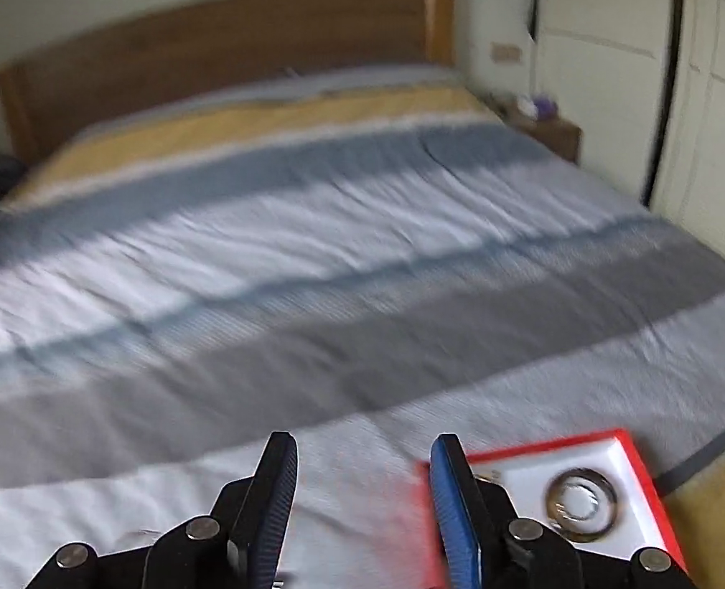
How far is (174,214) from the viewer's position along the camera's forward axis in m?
0.838

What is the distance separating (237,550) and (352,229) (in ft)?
2.238

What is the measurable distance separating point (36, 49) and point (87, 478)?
1.668 metres

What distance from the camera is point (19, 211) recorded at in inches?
38.29

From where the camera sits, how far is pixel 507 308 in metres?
0.548

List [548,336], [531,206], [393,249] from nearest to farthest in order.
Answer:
[548,336] < [393,249] < [531,206]

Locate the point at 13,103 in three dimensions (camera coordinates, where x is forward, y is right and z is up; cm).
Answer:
(119.6, -134.2, 77.9)

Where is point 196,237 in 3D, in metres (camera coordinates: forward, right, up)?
(0.745, -0.294, 0.105)

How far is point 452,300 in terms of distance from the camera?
0.567m

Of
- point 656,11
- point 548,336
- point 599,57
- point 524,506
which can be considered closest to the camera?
point 524,506

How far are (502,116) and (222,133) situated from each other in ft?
3.816

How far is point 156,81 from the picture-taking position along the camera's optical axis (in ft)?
4.537

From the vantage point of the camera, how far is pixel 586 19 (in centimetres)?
141.8

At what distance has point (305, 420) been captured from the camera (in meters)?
0.421

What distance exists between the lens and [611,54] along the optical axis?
136.9 cm

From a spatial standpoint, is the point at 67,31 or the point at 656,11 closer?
the point at 656,11

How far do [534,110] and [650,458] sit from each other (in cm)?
174.3

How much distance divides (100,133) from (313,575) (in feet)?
4.632

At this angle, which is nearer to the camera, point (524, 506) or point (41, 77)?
point (524, 506)

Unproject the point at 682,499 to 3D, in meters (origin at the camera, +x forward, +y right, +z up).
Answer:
(0.311, 0.312, -0.191)

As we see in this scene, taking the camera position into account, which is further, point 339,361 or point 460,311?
point 460,311

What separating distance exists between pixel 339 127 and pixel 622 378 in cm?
105.5

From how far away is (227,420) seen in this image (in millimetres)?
424
